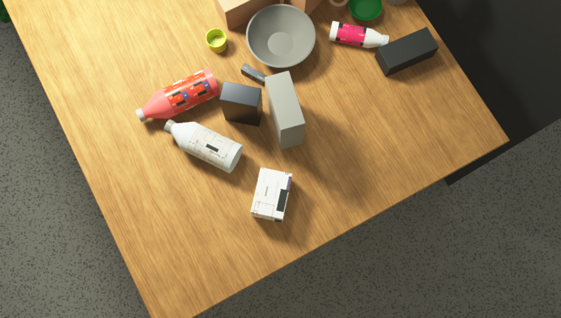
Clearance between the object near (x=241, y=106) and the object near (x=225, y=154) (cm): 4 centimeters
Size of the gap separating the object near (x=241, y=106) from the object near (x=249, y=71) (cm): 6 centimeters
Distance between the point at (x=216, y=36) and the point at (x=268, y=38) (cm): 12 centimeters
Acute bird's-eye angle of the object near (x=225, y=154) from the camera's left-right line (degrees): 26°
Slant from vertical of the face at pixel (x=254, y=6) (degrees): 0°
